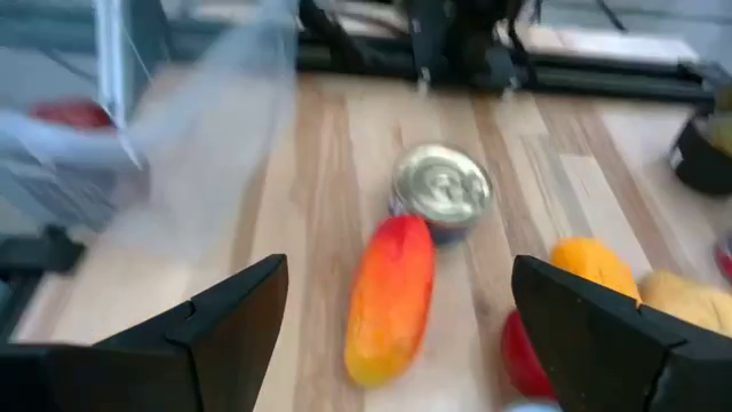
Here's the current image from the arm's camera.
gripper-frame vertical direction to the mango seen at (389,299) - down
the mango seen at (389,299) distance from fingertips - 13.2 centimetres
